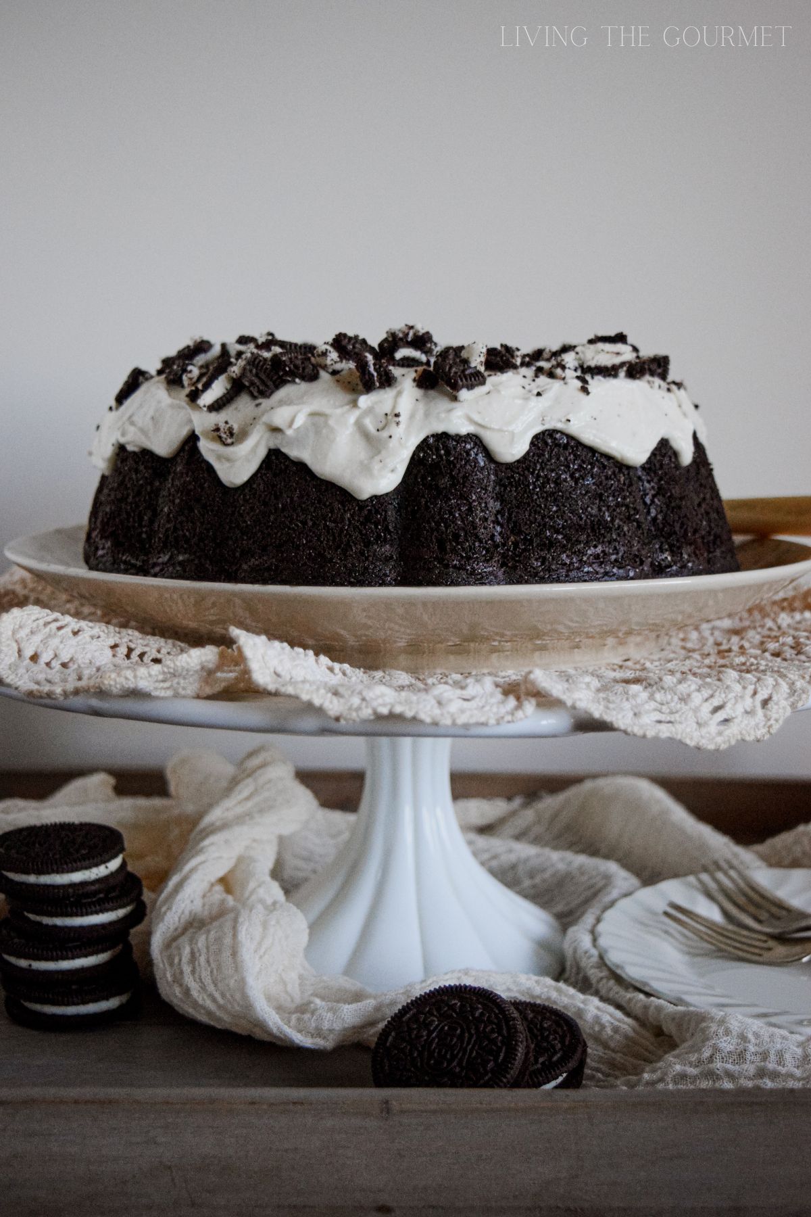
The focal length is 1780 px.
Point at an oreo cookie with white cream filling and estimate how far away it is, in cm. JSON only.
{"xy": [83, 914], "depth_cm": 62.0}
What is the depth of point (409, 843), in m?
0.68
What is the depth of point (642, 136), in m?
0.90
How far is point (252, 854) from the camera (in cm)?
67.1
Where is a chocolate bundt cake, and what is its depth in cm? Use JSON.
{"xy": [406, 468], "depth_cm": 60.5}
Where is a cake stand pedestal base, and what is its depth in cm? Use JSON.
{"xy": [417, 885], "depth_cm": 67.9}
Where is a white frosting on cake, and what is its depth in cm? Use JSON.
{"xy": [407, 416], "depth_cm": 59.6}
